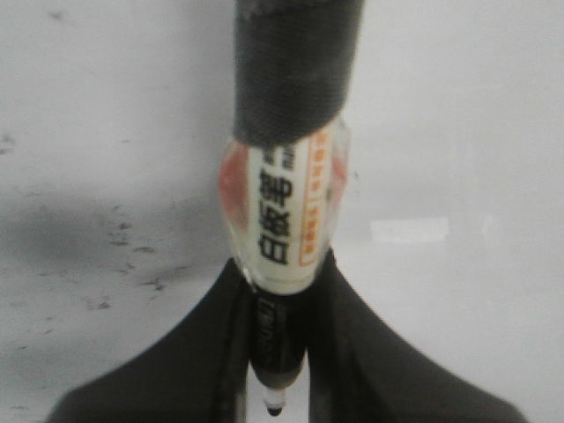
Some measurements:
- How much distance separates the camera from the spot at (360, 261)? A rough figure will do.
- roughly 6 inches
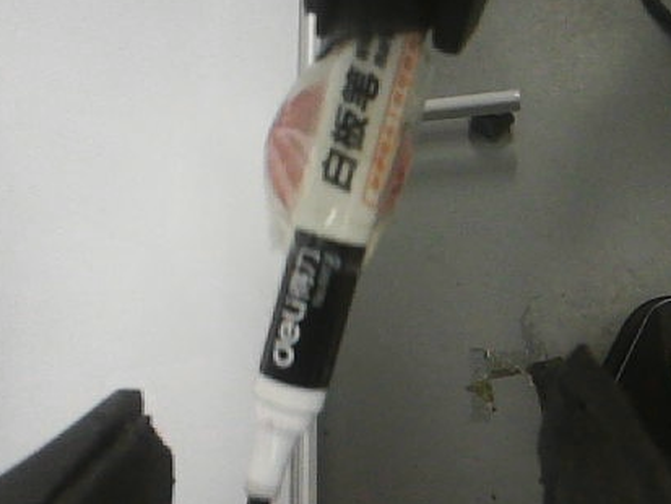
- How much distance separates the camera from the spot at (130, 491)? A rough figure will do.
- roughly 4 inches
